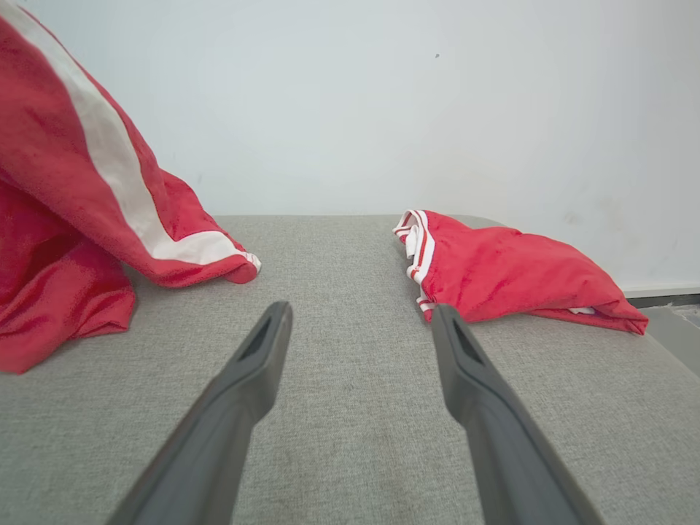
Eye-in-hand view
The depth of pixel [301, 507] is 16.7 centimeters.
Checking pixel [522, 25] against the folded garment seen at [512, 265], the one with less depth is the folded garment seen at [512, 265].
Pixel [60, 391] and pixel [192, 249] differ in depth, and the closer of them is pixel [60, 391].
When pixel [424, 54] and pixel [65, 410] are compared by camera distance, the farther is pixel [424, 54].
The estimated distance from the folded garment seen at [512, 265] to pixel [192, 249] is 26.1 centimeters.
